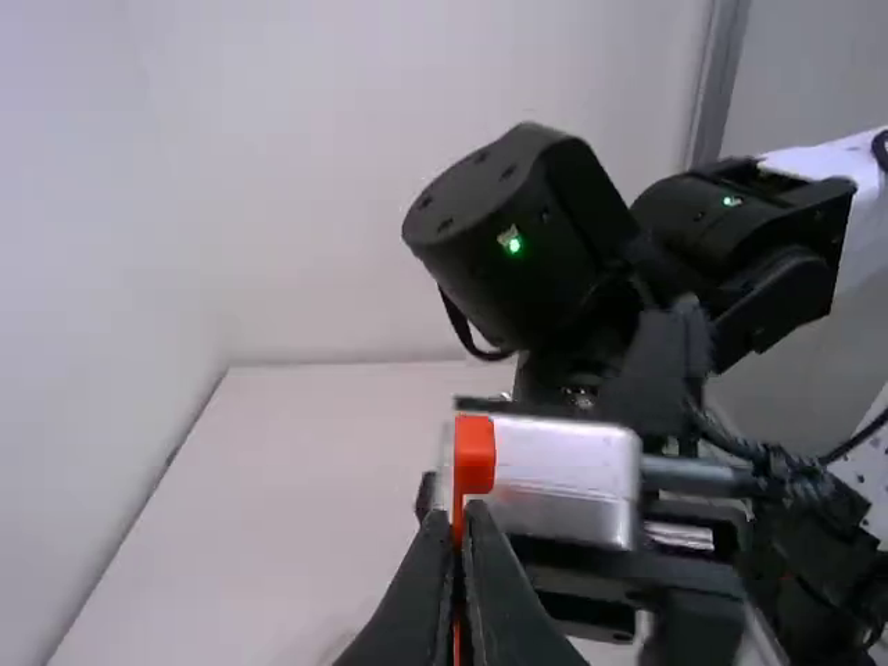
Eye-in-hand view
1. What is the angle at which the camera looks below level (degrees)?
28
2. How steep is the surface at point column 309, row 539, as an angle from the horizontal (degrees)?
0
